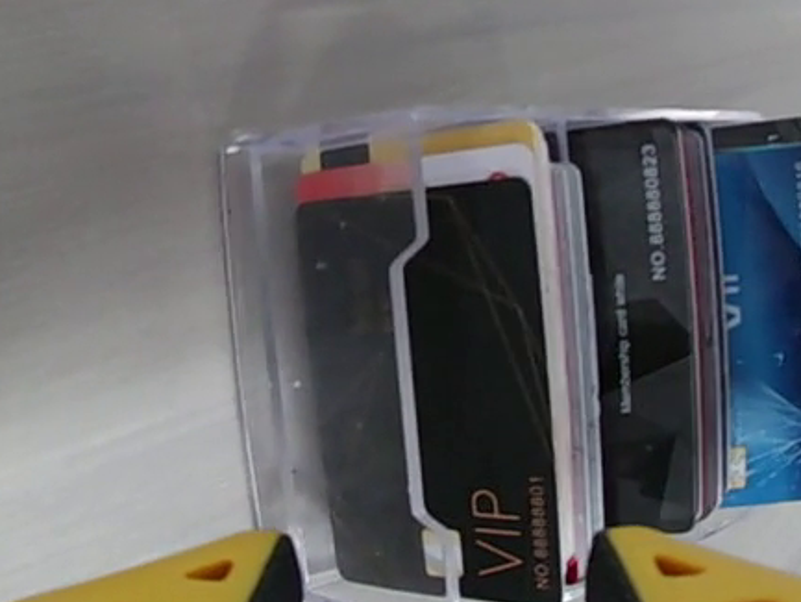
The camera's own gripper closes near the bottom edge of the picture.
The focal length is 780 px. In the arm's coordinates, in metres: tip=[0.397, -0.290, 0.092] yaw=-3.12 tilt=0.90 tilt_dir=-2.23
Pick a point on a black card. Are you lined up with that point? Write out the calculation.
Black card: at (478, 358)
Going straight down, the gripper lands at: (187, 486)
Gap right in the picture ≈ 0.036 m
Gap up in the picture ≈ 0.029 m
Picture right, in the arm's axes = (cos(yaw), sin(yaw)) = (cos(-3.12), sin(-3.12)) = (-1.000, -0.022)
Picture up, in the arm's axes = (-sin(yaw), cos(yaw)) = (0.022, -1.000)
Move = gap right × picture right + gap up × picture up = 0.036 × (-1.000, -0.022) + 0.029 × (0.022, -1.000) = (-0.035, -0.030) m
Goal = tip + move = (0.397, -0.290) + (-0.035, -0.030) = (0.362, -0.320) m
Length of the move = √((-0.035)² + (-0.030)²) = 0.046 m
Lined up (within 0.02 m)? 0.046 ≥ 0.02, so no
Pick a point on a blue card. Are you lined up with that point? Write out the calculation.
Blue card: at (772, 186)
Going straight down, the gripper lands at: (187, 486)
Gap right in the picture ≈ 0.101 m
Gap up in the picture ≈ 0.066 m
Picture right, in the arm's axes = (cos(yaw), sin(yaw)) = (cos(-3.12), sin(-3.12)) = (-1.000, -0.022)
Picture up, in the arm's axes = (-sin(yaw), cos(yaw)) = (0.022, -1.000)
Move = gap right × picture right + gap up × picture up = 0.101 × (-1.000, -0.022) + 0.066 × (0.022, -1.000) = (-0.100, -0.068) m
Goal = tip + move = (0.397, -0.290) + (-0.100, -0.068) = (0.297, -0.358) m
Length of the move = √((-0.100)² + (-0.068)²) = 0.121 m
Lined up (within 0.02 m)? 0.121 ≥ 0.02, so no
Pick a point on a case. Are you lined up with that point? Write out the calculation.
Case: at (330, 454)
Going straight down, the gripper lands at: (187, 486)
Gap right in the picture ≈ 0.027 m
Gap up in the picture ≈ 0.008 m
Picture right, in the arm's axes = (cos(yaw), sin(yaw)) = (cos(-3.12), sin(-3.12)) = (-1.000, -0.022)
Picture up, in the arm's axes = (-sin(yaw), cos(yaw)) = (0.022, -1.000)
Move = gap right × picture right + gap up × picture up = 0.027 × (-1.000, -0.022) + 0.008 × (0.022, -1.000) = (-0.027, -0.009) m
Goal = tip + move = (0.397, -0.290) + (-0.027, -0.009) = (0.370, -0.299) m
Length of the move = √((-0.027)² + (-0.009)²) = 0.028 m
Lined up (within 0.02 m)? 0.028 ≥ 0.02, so no
